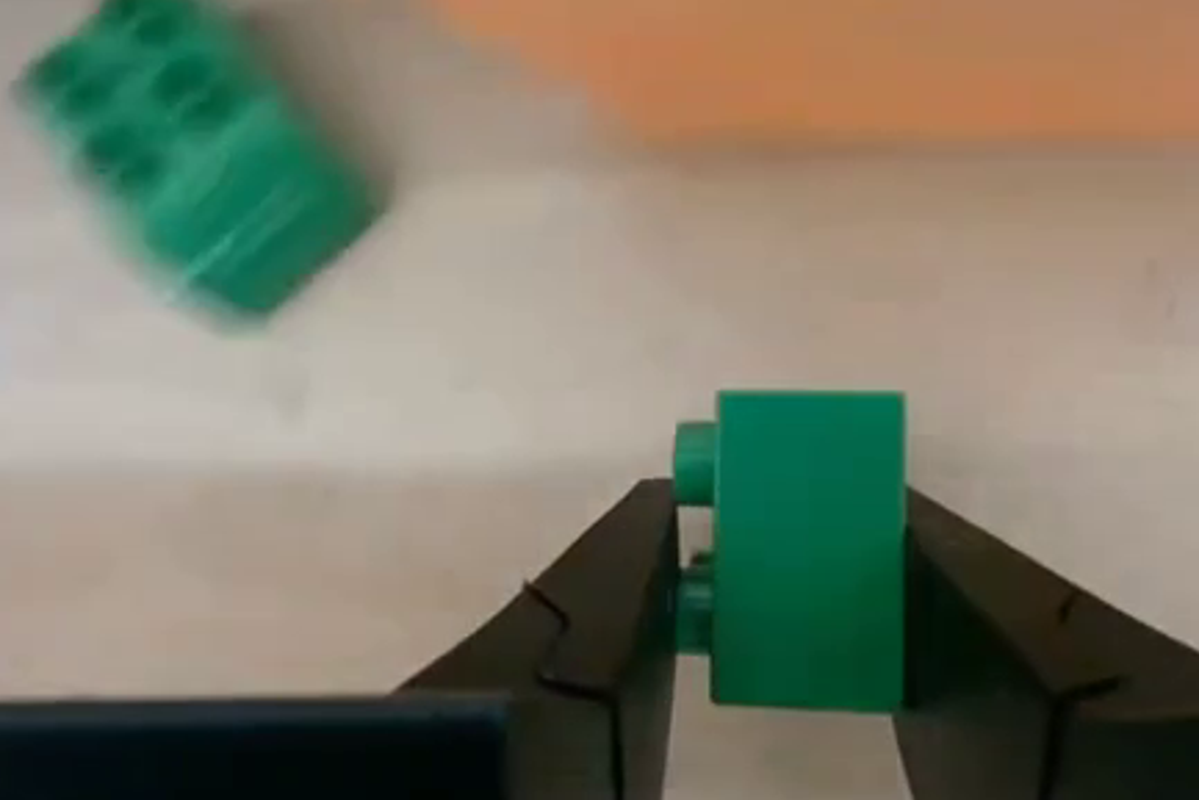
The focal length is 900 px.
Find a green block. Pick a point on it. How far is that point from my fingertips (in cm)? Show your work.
Where the fingertips would meet: pixel (767, 517), depth ≈ 10.9 cm
Green block: pixel (236, 203), depth ≈ 13.8 cm
Forward = object depth − fingertip depth = 13.8 − 10.9 = 2.9 cm
Right of the fingertips ≈ -7.9 cm
Down from the fingertips ≈ -4.4 cm
Distance = √(forward² + right² + down²) = √(2.9² + (-7.9)² + (-4.4)²) = 9.5 cm
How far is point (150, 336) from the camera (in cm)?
15.7
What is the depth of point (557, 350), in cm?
14.6
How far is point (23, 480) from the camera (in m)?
0.16
